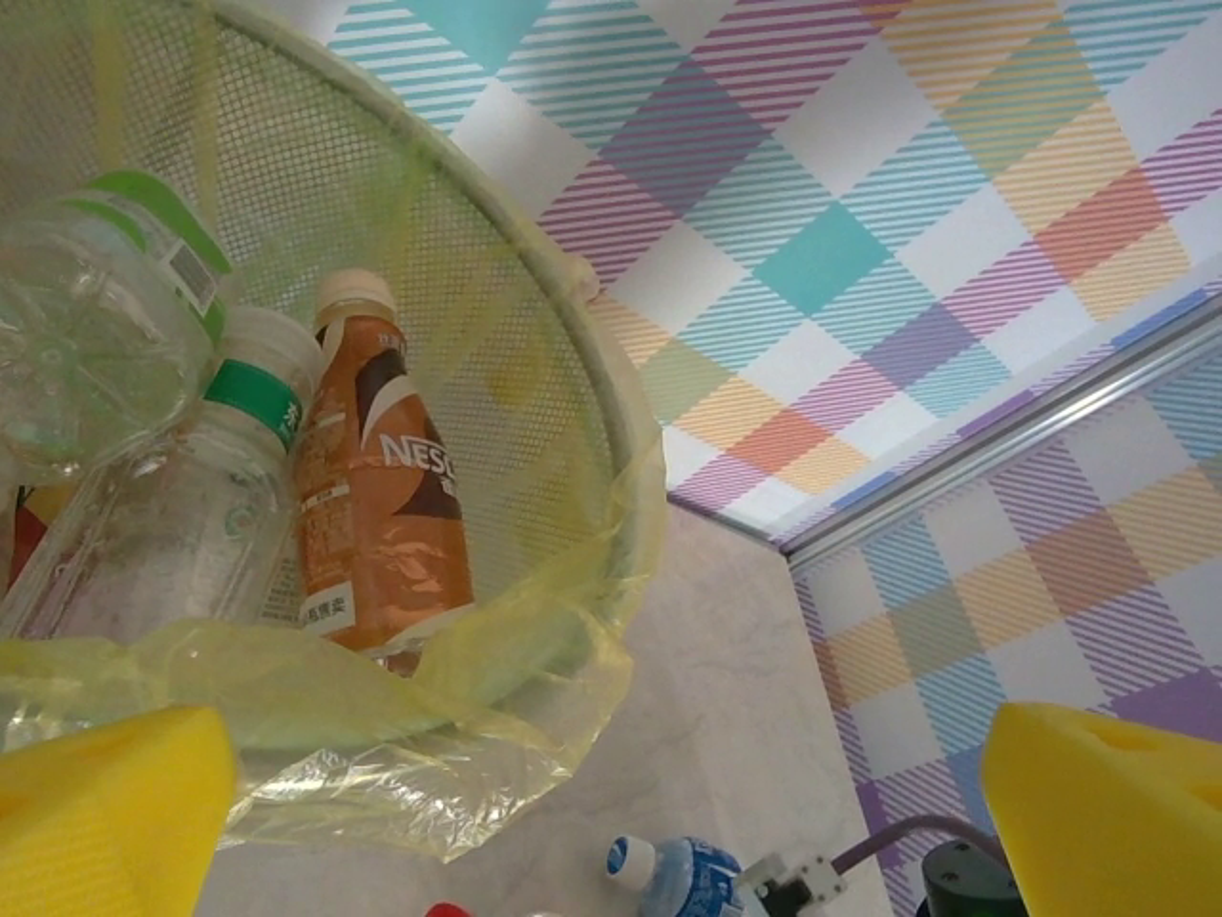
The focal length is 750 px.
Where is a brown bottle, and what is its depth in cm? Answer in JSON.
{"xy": [382, 501], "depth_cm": 24.4}
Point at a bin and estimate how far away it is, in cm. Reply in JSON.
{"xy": [621, 478], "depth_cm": 26.8}
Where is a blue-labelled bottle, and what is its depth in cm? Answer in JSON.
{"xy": [703, 883], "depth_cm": 49.7}
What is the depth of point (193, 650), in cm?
13.6
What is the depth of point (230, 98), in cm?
27.4
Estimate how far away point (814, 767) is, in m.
0.765
